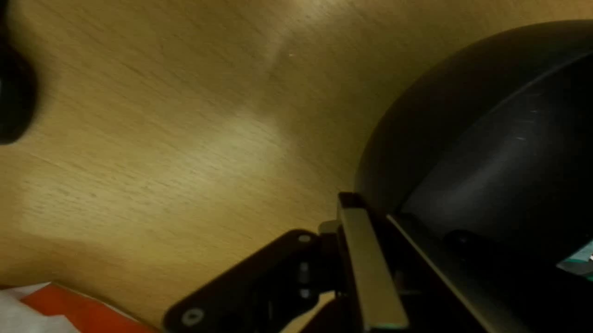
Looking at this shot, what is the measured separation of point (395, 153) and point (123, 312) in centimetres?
23.5

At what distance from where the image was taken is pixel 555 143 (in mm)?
185

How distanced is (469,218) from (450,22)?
11.9 cm

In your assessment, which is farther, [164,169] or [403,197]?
[164,169]

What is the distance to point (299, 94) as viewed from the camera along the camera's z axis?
0.668 feet

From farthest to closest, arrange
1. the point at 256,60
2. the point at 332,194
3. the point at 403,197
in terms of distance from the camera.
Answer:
the point at 332,194
the point at 256,60
the point at 403,197

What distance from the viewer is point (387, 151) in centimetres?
12.9

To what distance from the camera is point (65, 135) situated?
0.602ft

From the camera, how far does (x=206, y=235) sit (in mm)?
235

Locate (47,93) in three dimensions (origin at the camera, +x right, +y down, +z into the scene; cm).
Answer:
(-12.7, -3.8, 17.2)

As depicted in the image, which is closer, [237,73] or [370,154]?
[370,154]

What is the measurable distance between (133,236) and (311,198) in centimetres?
12.1

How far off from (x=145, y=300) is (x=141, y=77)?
16.4 cm

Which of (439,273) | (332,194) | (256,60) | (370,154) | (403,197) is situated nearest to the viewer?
(439,273)

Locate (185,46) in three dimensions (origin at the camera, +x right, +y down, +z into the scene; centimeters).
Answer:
(-5.8, -6.4, 17.7)

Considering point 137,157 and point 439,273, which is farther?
point 137,157

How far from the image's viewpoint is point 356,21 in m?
0.192

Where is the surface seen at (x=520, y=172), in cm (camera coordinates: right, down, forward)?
(12.9, 0.3, 19.8)

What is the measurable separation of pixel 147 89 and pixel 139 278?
0.447 feet

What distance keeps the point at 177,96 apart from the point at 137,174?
5.5 cm

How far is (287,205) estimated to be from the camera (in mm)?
239

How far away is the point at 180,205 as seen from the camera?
220mm

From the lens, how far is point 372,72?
208mm
